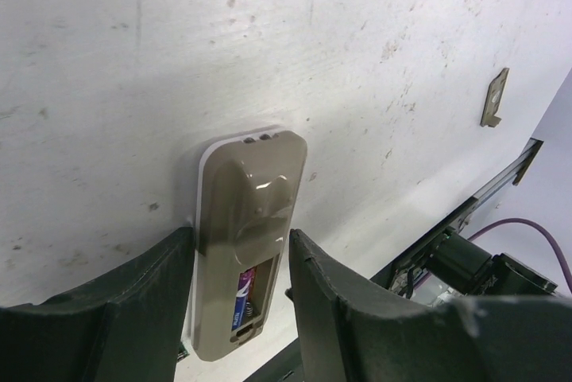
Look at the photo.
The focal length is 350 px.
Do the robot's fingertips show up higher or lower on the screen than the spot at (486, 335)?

higher

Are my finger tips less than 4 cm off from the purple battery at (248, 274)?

yes

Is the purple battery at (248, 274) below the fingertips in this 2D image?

yes

